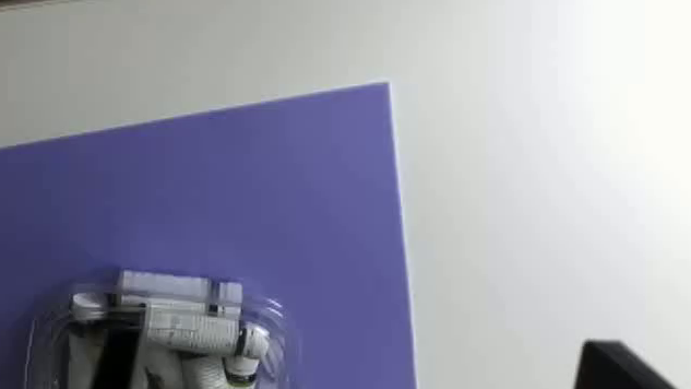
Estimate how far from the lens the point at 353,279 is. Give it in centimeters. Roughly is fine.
Around 51 cm
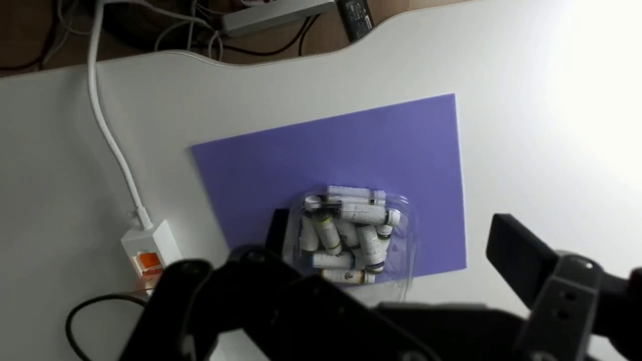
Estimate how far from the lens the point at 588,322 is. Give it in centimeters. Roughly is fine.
Around 8 cm
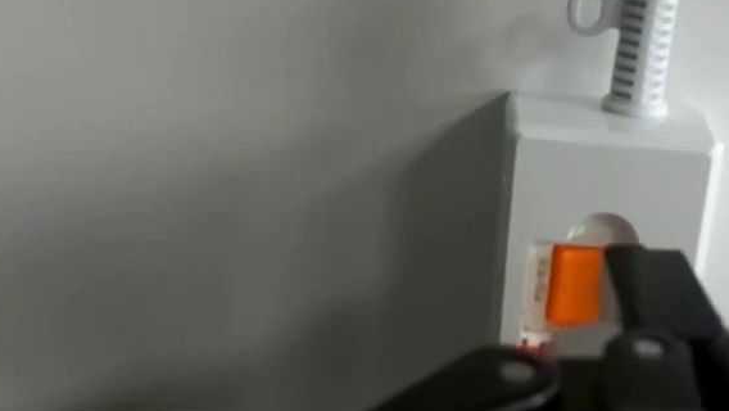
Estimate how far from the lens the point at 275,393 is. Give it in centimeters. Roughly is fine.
Around 29 cm
